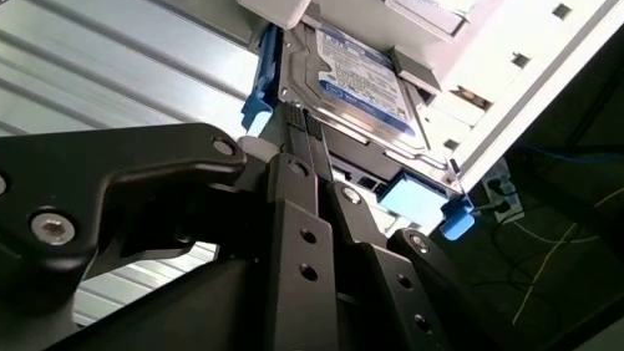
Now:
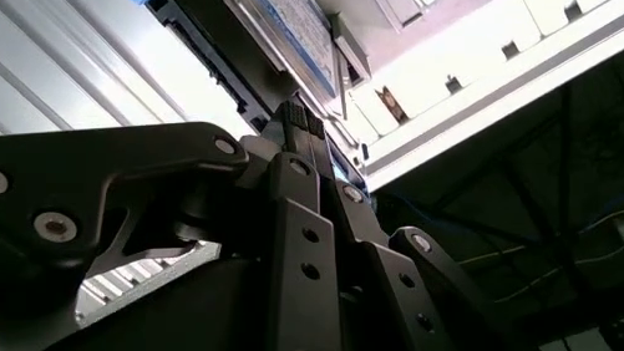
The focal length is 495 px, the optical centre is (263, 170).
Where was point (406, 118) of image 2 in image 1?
[489, 104]
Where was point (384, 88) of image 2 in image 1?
[458, 87]
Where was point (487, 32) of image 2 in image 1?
[532, 6]
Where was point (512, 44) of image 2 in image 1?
[561, 5]
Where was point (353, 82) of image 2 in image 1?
[426, 102]
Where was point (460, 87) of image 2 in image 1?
[527, 59]
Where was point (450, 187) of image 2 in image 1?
[578, 119]
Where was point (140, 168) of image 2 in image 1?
on the gripper
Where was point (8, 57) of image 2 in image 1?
hidden
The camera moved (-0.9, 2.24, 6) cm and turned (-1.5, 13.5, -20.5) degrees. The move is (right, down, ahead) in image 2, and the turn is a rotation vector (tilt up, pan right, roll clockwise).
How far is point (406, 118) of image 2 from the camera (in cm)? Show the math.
Match in image 1: (489, 104)
Lens distortion: small
Without the rotation = (489, 104) rotated by (1.5, -13.5, 20.5) degrees = (372, 154)
Shift in y = 154 - 118 = 36 px
Pixels from centre = 154 - 170 = -16 px
Depth = (focal length * move down - pixels from centre * move ahead) / shift = (495 * 2.24 - (-16) * 6) / 36 = (1108.8 - (-96)) / 36 = 1204.8 / 36 = 33.5 cm
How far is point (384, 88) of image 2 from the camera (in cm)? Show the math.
Match in image 1: (458, 87)
Lens distortion: small
Without the rotation = (458, 87) rotated by (1.5, -13.5, 20.5) degrees = (353, 129)
Shift in y = 129 - 88 = 41 px
Pixels from centre = 129 - 170 = -41 px
Depth = (focal length * move down - pixels from centre * move ahead) / shift = (495 * 2.24 - (-41) * 6) / 41 = (1108.8 - (-246)) / 41 = 1354.8 / 41 = 33.0 cm
